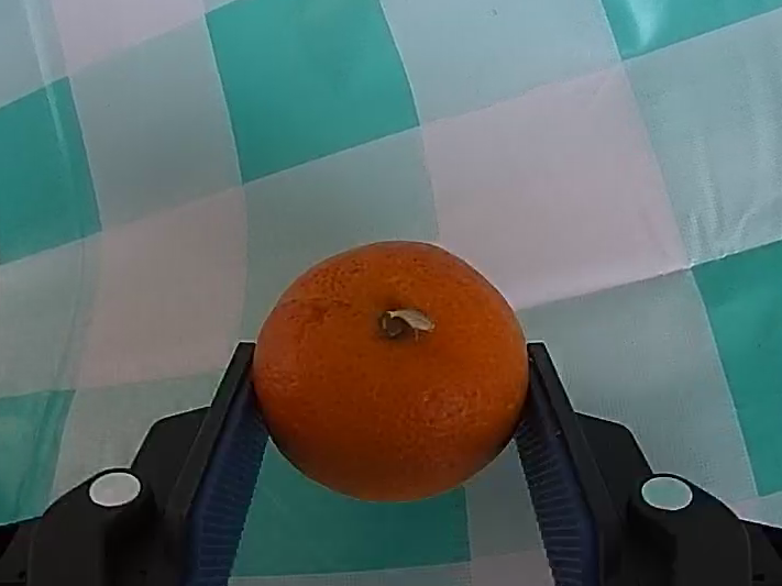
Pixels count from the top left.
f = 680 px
Judging by the image, how wide do you think the orange is in millimeters?
Answer:
42
